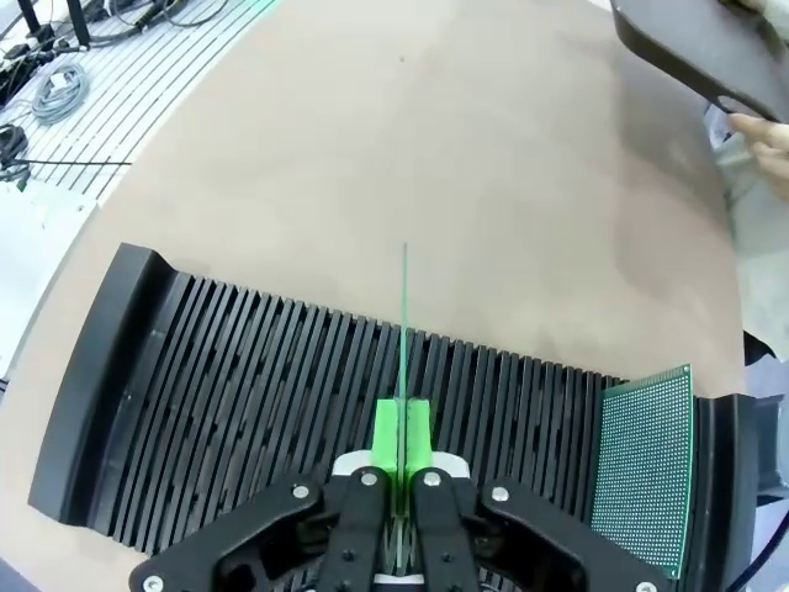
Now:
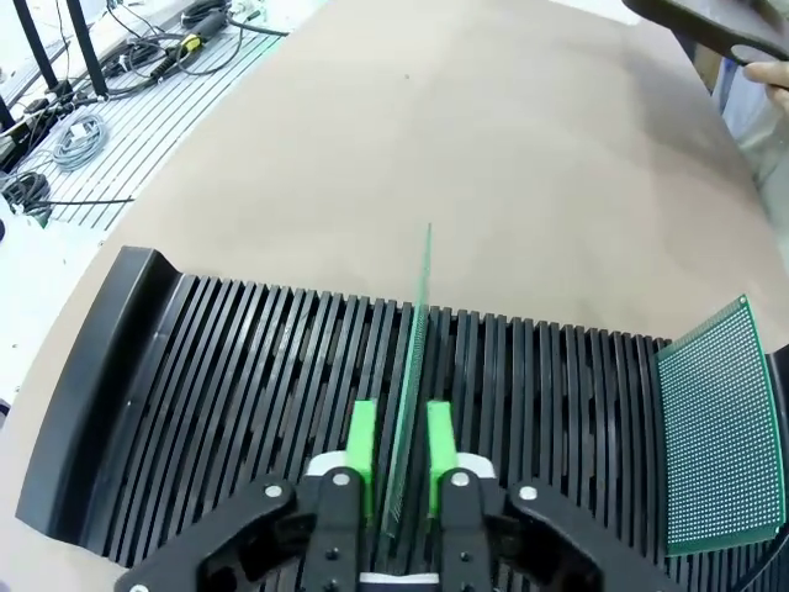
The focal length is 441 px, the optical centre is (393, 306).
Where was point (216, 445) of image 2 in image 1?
[209, 443]
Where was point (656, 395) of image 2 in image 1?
[595, 424]
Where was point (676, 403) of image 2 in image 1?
[612, 440]
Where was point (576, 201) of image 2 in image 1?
[549, 225]
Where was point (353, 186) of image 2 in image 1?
[340, 190]
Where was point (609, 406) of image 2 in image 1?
[552, 436]
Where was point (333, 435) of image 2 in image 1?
[313, 441]
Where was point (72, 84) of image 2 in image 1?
[54, 29]
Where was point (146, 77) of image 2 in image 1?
[130, 24]
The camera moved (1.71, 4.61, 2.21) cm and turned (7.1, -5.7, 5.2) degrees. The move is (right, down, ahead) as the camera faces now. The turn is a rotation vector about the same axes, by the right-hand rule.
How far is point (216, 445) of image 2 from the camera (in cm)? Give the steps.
In image 1: (209, 443)
Lens distortion: too large to triangulate
Depth by eye ≈ 21.3 cm
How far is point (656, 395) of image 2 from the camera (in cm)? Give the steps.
In image 1: (595, 424)
Lens distortion: too large to triangulate
Depth by eye ≈ 22.3 cm
